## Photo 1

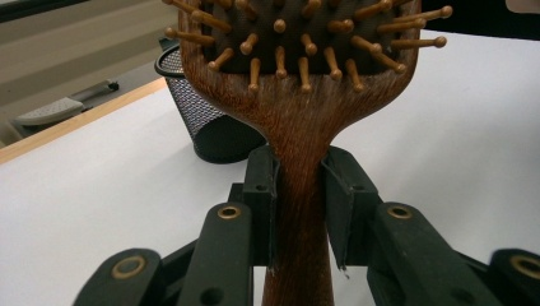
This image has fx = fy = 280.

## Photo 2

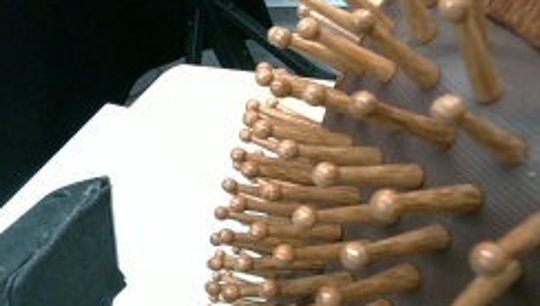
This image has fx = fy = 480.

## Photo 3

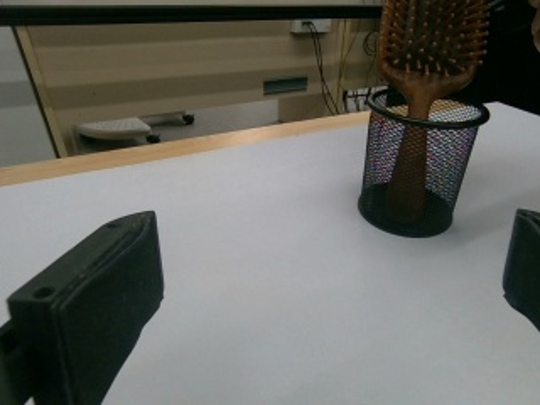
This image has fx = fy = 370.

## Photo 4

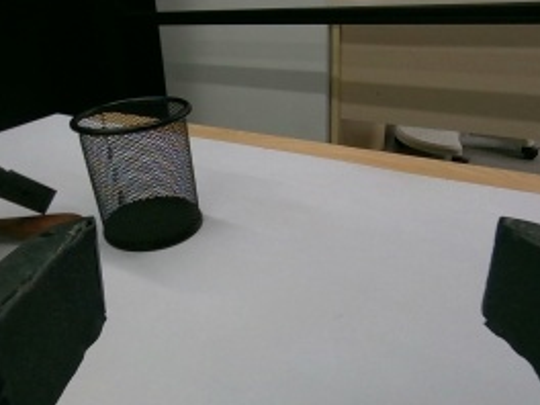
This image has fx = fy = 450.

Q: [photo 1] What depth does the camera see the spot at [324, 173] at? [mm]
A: 87 mm
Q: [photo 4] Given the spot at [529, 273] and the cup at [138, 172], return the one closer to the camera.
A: The spot at [529, 273]
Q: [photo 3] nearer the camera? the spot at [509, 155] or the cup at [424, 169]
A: The cup at [424, 169]
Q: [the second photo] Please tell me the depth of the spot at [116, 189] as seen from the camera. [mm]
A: 421 mm
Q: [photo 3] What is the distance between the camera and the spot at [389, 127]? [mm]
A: 261 mm
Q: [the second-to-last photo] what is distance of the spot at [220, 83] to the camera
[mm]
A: 1443 mm
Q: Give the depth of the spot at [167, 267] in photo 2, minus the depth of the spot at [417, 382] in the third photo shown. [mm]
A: 149 mm
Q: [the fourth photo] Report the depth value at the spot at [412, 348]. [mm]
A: 240 mm
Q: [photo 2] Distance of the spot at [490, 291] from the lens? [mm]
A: 45 mm
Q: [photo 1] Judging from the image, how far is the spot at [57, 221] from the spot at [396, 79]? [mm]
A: 292 mm
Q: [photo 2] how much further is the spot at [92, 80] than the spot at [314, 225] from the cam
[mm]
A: 1312 mm
